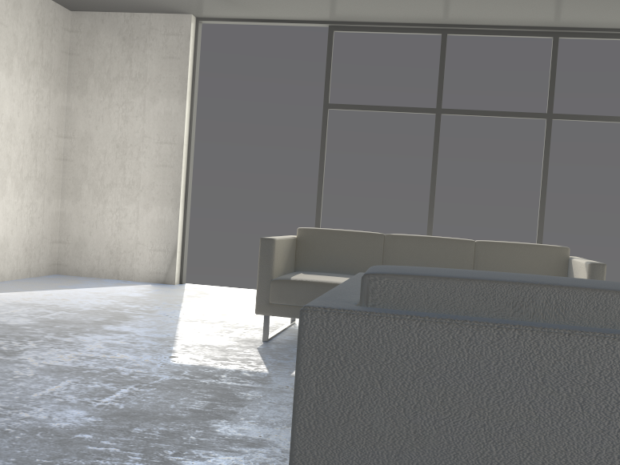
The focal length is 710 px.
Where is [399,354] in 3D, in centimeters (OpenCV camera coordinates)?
(14, 19, 109)

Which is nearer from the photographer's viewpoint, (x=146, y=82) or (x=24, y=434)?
(x=24, y=434)

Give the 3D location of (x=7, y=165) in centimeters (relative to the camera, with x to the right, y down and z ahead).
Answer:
(-252, -56, 599)

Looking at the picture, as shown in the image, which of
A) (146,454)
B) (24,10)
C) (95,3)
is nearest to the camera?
(146,454)

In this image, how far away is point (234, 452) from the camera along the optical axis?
216cm

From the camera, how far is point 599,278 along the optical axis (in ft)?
12.1

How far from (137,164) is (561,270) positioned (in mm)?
4049

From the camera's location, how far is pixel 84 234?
22.3ft

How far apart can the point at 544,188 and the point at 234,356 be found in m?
3.70

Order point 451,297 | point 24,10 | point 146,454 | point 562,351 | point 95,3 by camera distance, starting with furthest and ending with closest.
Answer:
1. point 95,3
2. point 24,10
3. point 146,454
4. point 451,297
5. point 562,351

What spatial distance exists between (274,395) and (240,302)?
2.88 metres

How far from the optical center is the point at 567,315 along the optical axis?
1.11 metres

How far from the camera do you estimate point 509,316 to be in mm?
1124

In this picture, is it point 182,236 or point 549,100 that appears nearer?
point 549,100

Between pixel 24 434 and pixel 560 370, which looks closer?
pixel 560 370

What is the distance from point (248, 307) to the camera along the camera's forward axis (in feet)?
17.8

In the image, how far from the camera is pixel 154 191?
21.9ft

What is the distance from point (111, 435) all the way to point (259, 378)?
987 millimetres

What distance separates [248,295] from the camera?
6.18 metres

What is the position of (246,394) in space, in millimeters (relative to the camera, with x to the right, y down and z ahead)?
(-256, 652, 2847)

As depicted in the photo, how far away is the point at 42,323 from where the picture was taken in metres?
4.15

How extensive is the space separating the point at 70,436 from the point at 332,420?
4.57ft

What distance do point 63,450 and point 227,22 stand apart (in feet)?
17.2
